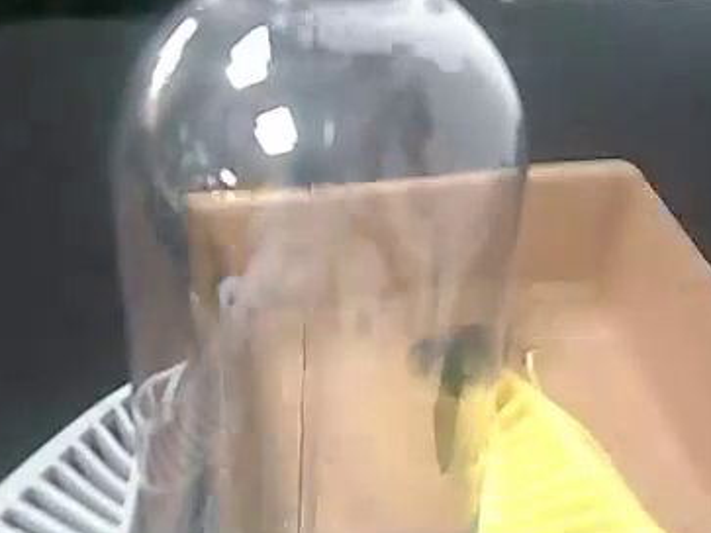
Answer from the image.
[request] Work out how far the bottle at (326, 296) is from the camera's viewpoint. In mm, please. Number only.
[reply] 90
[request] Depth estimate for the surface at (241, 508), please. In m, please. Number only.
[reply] 0.098
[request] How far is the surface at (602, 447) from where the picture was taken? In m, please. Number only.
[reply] 0.310
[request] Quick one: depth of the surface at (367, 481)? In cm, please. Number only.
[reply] 9.6
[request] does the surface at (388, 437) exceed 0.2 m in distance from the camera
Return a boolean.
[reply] False
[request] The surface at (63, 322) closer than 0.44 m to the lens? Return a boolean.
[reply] True
